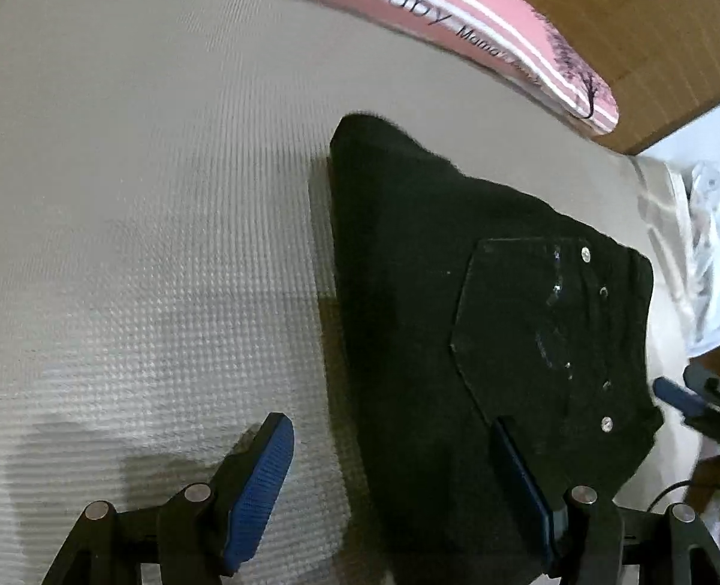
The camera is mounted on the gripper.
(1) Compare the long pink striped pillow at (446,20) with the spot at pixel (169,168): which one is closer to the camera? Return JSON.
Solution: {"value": "spot at pixel (169,168)"}
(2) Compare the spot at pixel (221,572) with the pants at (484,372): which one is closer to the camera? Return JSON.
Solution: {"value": "spot at pixel (221,572)"}
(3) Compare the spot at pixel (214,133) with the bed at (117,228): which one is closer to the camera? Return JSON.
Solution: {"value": "bed at (117,228)"}
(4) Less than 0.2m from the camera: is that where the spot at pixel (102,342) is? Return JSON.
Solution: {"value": true}
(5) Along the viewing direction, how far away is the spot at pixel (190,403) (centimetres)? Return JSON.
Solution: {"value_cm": 12.8}
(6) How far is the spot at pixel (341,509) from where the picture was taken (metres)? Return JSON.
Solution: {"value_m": 0.139}
